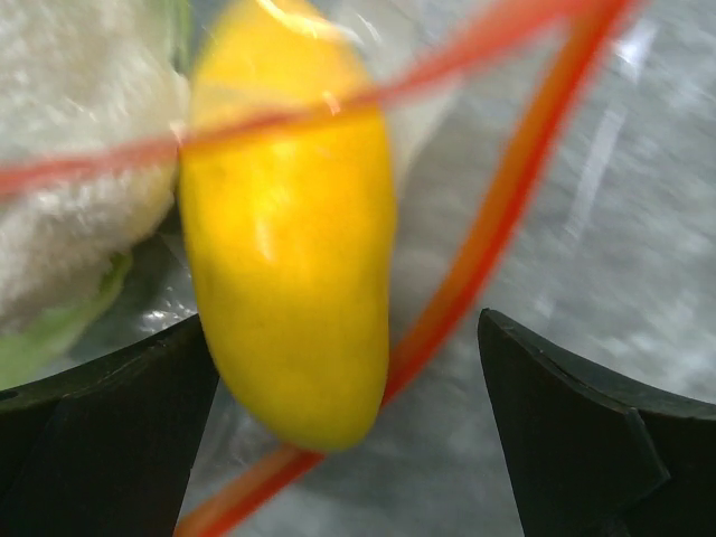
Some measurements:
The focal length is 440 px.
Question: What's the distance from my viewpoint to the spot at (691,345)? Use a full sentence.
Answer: Along the camera's viewing axis, the spot at (691,345) is 168 millimetres out.

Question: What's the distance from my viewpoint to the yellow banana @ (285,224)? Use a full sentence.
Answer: Along the camera's viewing axis, the yellow banana @ (285,224) is 95 millimetres out.

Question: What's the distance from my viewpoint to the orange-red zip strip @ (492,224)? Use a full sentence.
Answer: Along the camera's viewing axis, the orange-red zip strip @ (492,224) is 162 millimetres out.

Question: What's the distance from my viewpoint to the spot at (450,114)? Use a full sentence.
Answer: Along the camera's viewing axis, the spot at (450,114) is 162 millimetres out.

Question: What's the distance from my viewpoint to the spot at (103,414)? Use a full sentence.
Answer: Along the camera's viewing axis, the spot at (103,414) is 82 millimetres out.

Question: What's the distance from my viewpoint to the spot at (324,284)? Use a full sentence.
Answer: Along the camera's viewing axis, the spot at (324,284) is 98 millimetres out.

